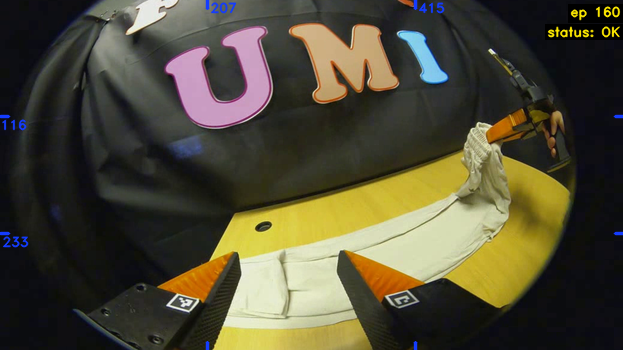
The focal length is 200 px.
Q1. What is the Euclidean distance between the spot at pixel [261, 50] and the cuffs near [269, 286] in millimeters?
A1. 636 millimetres.

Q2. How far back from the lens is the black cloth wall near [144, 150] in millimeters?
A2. 420 millimetres.

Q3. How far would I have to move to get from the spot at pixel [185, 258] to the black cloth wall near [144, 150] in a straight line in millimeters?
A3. 503 millimetres.

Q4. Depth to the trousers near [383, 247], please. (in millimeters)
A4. 342 millimetres.

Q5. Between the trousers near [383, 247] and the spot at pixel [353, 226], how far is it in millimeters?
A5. 114 millimetres.

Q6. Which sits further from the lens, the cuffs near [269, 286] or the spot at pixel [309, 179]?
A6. The spot at pixel [309, 179].

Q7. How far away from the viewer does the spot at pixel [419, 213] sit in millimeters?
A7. 405 millimetres.

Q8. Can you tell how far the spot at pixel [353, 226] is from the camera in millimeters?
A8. 447 millimetres.

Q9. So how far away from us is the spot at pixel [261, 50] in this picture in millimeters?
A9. 411 millimetres.

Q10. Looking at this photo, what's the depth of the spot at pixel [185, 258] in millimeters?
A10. 580 millimetres.

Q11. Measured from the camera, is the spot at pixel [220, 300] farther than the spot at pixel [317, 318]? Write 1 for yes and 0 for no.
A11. 0

